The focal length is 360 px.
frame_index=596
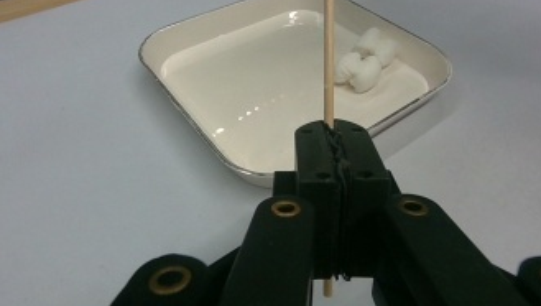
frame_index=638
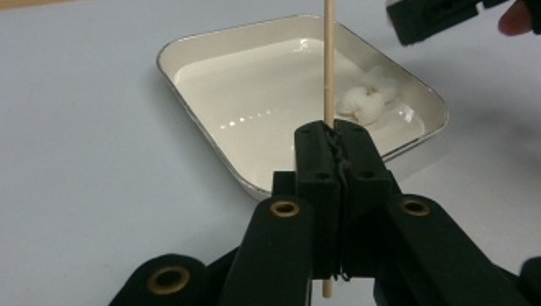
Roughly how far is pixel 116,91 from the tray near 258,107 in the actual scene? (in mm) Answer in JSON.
{"answer_mm": 92}
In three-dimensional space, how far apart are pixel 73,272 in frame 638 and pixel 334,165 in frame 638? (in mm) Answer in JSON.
{"answer_mm": 128}
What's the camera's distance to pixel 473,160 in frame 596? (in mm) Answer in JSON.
{"answer_mm": 179}
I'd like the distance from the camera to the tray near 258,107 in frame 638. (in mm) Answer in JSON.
{"answer_mm": 231}
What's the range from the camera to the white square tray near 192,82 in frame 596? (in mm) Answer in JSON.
{"answer_mm": 228}
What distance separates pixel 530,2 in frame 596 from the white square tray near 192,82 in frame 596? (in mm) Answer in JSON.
{"answer_mm": 287}
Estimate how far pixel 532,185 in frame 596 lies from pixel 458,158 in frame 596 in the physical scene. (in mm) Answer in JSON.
{"answer_mm": 36}
